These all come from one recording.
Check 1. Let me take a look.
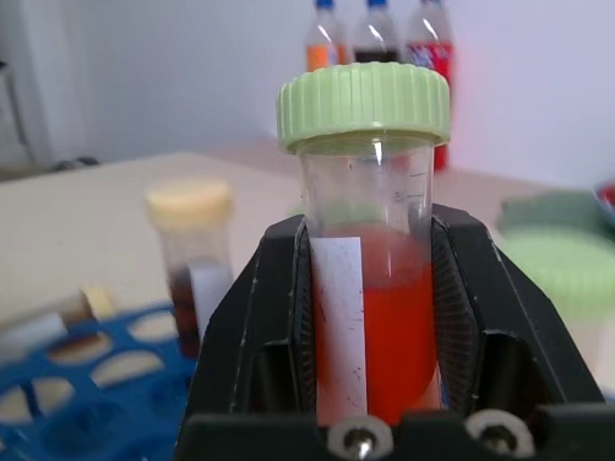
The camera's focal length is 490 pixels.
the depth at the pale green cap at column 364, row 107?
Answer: About 7.4 centimeters
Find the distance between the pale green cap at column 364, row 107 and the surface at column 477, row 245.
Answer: About 2.9 centimeters
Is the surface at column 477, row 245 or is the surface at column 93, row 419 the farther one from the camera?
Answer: The surface at column 93, row 419
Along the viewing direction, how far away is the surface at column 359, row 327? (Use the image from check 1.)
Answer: About 8.2 centimeters
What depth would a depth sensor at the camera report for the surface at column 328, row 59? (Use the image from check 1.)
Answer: About 74.7 centimeters
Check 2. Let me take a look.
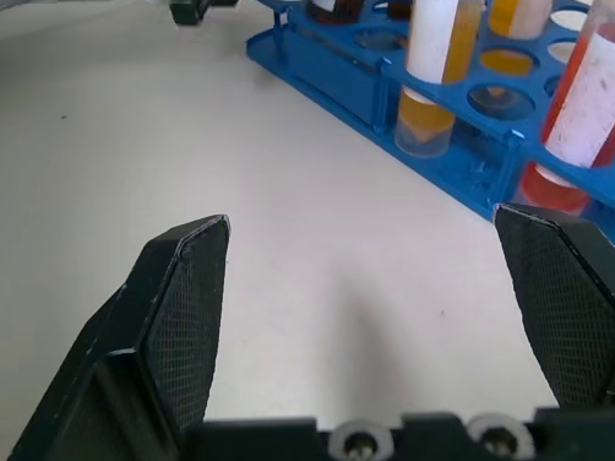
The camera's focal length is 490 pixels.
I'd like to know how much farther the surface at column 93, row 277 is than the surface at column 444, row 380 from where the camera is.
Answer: About 2.8 centimeters
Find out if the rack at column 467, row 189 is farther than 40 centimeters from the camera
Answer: No
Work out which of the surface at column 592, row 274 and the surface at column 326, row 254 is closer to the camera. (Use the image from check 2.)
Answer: The surface at column 592, row 274
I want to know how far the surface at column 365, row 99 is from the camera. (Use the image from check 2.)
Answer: About 24.4 centimeters
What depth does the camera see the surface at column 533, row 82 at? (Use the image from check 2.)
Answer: About 21.5 centimeters
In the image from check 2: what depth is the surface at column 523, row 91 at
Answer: About 21.0 centimeters
